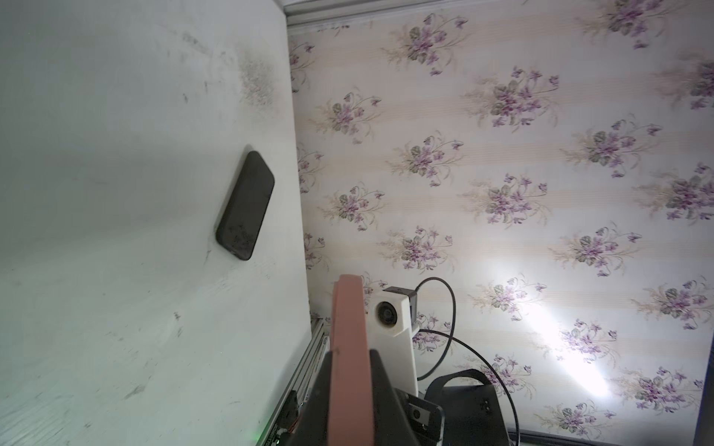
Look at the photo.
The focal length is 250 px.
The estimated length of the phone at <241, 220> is 15.3 centimetres.
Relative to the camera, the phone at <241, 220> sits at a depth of 36.4 centimetres.
